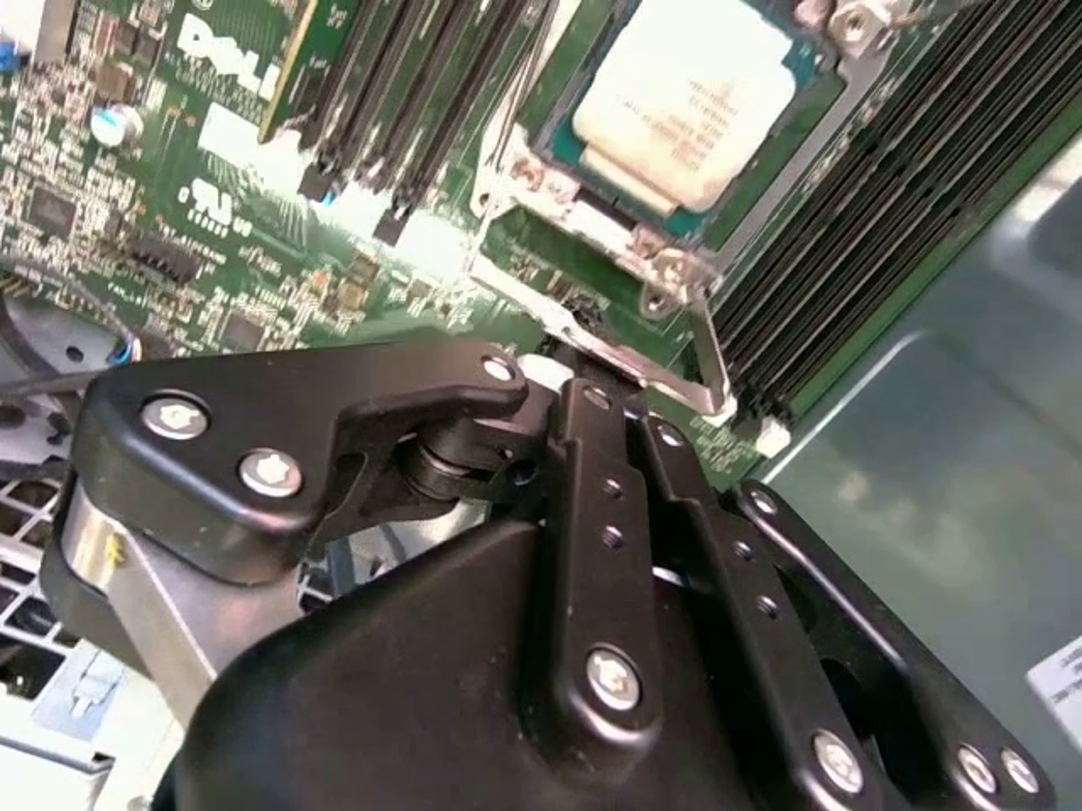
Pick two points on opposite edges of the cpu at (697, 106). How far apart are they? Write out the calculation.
Real span: about 4.5 cm
Edge pixels: (607, 49), (760, 146)
Apparent span = sqrt((760 - 607)^2 + (146 - 49)^2) = 181 px
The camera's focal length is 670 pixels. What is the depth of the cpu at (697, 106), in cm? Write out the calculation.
Depth = focal length * real span / apparent span = 670 * 4.5 / 181 = 16.7 cm
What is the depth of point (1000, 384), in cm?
15.8
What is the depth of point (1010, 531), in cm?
13.8
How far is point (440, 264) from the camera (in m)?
0.191
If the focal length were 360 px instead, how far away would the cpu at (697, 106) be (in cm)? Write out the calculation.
Depth = focal length * real span / apparent span = 360 * 4.5 / 181 = 9.0 cm
